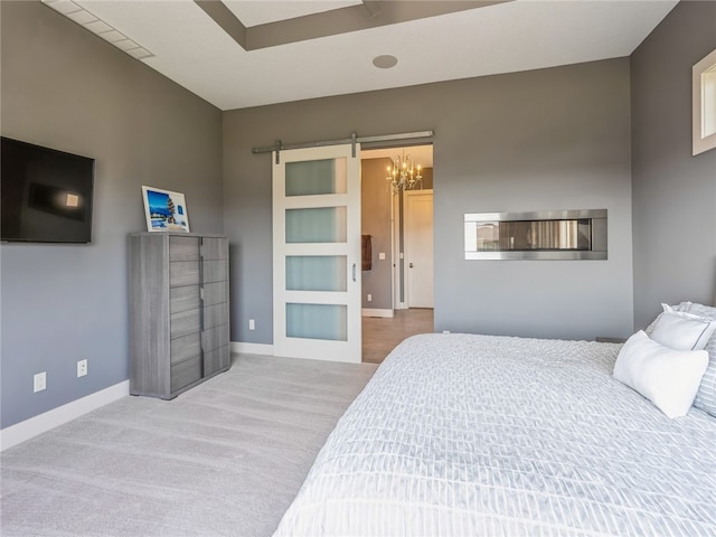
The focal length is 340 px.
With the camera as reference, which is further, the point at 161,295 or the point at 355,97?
the point at 355,97

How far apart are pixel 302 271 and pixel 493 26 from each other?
2809mm

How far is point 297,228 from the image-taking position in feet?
12.9

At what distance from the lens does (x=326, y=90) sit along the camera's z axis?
3594mm

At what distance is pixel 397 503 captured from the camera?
0.75 m

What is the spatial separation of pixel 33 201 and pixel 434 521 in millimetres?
2805

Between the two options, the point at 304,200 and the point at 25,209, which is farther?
the point at 304,200

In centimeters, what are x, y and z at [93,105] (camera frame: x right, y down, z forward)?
(-201, -124, 262)

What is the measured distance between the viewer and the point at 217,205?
13.3ft

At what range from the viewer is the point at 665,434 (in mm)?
1009

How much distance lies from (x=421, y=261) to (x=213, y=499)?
6227 mm

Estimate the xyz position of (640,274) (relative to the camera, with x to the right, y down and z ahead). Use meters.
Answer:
(2.34, 0.05, 2.85)

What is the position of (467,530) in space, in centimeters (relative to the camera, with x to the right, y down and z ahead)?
(22, 53, 69)

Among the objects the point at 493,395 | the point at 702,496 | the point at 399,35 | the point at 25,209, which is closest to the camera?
the point at 702,496

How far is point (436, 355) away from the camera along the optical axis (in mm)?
1751

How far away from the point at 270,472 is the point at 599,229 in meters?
3.21

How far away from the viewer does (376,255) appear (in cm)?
654

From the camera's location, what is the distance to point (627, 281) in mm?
3004

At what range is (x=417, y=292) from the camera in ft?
24.3

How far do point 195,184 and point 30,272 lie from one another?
5.84 feet

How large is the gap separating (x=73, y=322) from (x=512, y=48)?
13.1ft

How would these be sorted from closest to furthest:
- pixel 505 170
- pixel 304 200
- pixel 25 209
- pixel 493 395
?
pixel 493 395 < pixel 25 209 < pixel 505 170 < pixel 304 200

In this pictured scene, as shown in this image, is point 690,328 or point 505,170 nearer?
point 690,328
